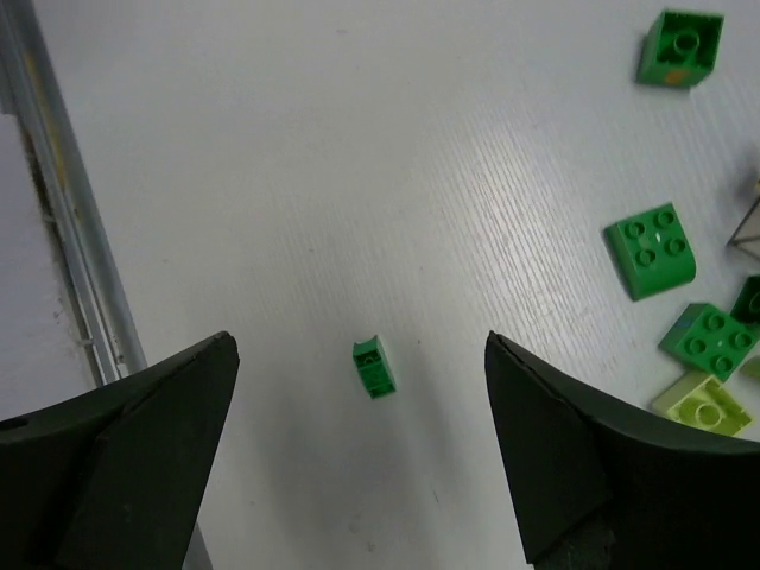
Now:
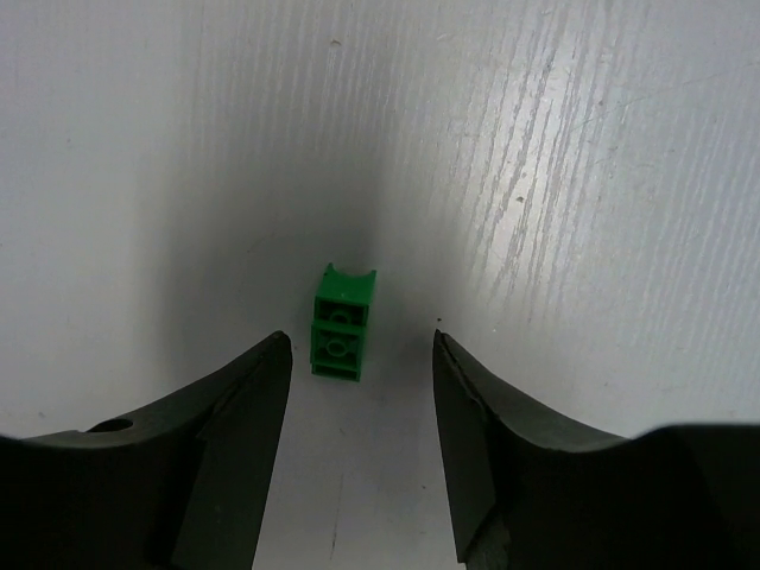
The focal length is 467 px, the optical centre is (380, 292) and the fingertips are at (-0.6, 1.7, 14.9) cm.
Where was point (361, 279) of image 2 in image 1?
[371, 340]
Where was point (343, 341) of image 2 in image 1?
[376, 371]
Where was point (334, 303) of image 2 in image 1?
[362, 355]
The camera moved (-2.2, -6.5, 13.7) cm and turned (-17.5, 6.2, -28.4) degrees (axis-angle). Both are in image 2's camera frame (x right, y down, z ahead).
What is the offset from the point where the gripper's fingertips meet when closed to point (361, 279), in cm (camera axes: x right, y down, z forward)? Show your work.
In image 1: (371, 340)
Lens distortion: small
Without the rotation = (371, 340) rotated by (17.5, -6.2, 28.4) degrees = (334, 178)
Shift in y = 178 - 279 = -101 px
Pixels from centre = 178 - 292 = -114 px
Depth = (focal length × move down - pixels from centre × move ahead) / shift = (467 × (-6.5) - (-114) × 13.7) / (-101) = (-3035.5 - (-1561.8)) / (-101) = -1473.7 / (-101) = 14.6 cm
Right of the camera = (x - centre x) × depth / focal length = (361 - 380) × 14.6 / 467 = -0.6 cm
Down from the camera = (y - centre y) × depth / focal length = (279 - 292) × 14.6 / 467 = -0.4 cm
From the fingertips = (right, down, depth) - fingertips = (-0.6, -0.4, 14.6) - (-0.6, 1.7, 14.9) = (0.0, -2.1, -0.3) cm
Is that point where the fingertips would close? maybe
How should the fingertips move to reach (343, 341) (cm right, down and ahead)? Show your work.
In image 1: (376, 371)
Lens distortion: small
Without the rotation = (376, 371) rotated by (17.5, -6.2, 28.4) degrees = (325, 209)
Shift in y = 209 - 341 = -132 px
Pixels from centre = 209 - 292 = -83 px
Depth = (focal length × move down - pixels from centre × move ahead) / shift = (467 × (-6.5) - (-83) × 13.7) / (-132) = (-3035.5 - (-1137.1)) / (-132) = -1898.4 / (-132) = 14.4 cm
Right of the camera = (x - centre x) × depth / focal length = (343 - 380) × 14.4 / 467 = -1.1 cm
Down from the camera = (y - centre y) × depth / focal length = (341 - 292) × 14.4 / 467 = 1.5 cm
From the fingertips = (right, down, depth) - fingertips = (-1.1, 1.5, 14.4) - (-0.6, 1.7, 14.9) = (-0.5, -0.2, -0.5) cm
Is that point where the fingertips would close? yes
